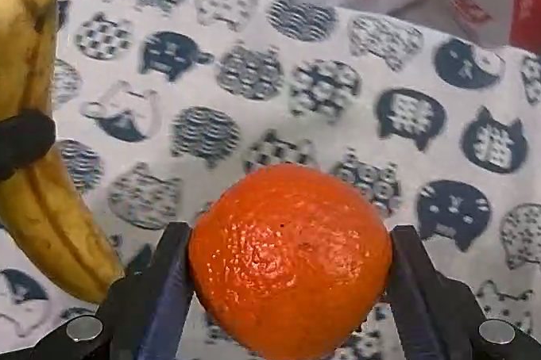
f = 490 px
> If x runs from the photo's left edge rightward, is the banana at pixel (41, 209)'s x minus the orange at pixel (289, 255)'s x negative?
yes
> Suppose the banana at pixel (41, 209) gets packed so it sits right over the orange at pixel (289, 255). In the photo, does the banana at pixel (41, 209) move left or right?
right
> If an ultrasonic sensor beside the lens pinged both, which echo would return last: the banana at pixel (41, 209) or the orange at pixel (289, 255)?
the banana
